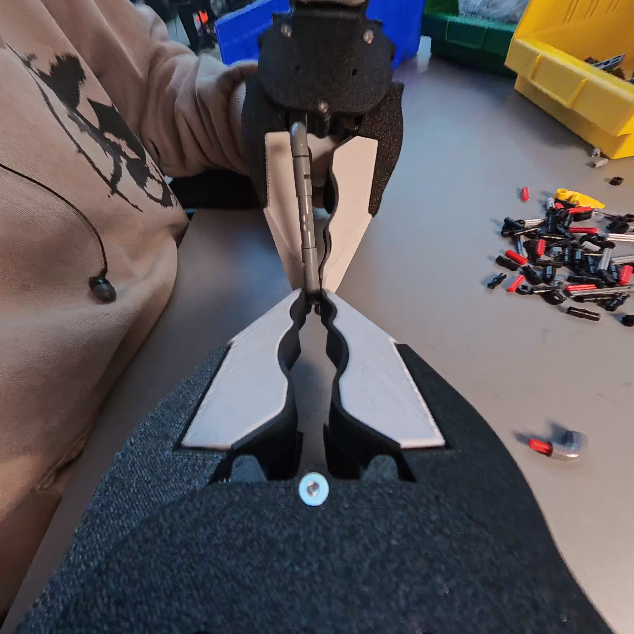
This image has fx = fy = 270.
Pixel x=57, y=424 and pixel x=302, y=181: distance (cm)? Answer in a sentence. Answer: The estimated distance from pixel x=302, y=181 to pixel x=57, y=424 is 18.6 cm.
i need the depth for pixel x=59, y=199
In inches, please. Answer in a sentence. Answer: Pixel x=59, y=199 is at a depth of 6.6 in.
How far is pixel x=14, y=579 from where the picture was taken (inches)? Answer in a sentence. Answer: Seen from the camera, pixel x=14, y=579 lies at a depth of 6.1 in.
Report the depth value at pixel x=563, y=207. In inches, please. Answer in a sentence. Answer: The depth of pixel x=563, y=207 is 8.4 in.
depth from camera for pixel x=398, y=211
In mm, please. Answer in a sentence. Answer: The estimated depth of pixel x=398, y=211 from the camera is 258 mm.
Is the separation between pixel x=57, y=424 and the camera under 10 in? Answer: Yes.
